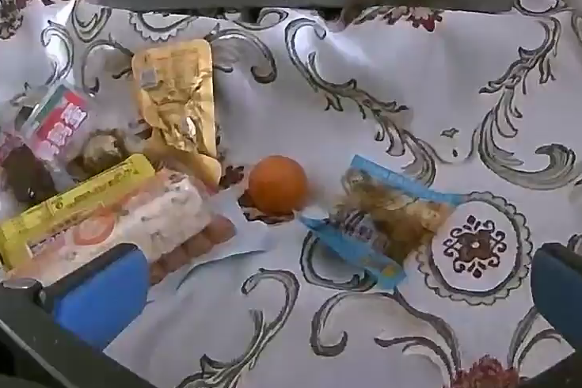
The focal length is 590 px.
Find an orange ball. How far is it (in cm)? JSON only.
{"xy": [278, 183], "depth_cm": 34.2}
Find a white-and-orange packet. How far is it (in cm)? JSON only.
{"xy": [142, 221], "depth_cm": 27.4}
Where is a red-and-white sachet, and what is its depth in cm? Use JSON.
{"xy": [60, 126], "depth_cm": 37.1}
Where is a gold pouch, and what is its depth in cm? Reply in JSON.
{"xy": [176, 98], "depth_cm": 38.7}
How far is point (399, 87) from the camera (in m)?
0.403
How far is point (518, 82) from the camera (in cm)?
40.5
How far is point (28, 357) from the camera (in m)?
0.064
